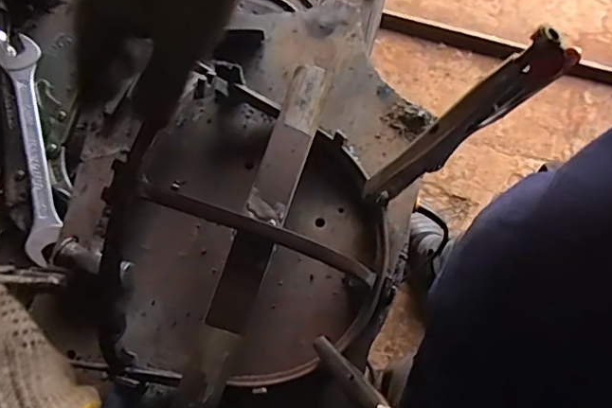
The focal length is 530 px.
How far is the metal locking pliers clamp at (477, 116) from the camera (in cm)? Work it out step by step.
Edges: (377, 202), (561, 39)
True span ≈ 16.0 cm
Span in the image = √((561 - 377)² + (202 - 39)²) = 246 px
Distance = focal length · true span / span in the image = 530 · 16.0 / 246 = 34.5 cm
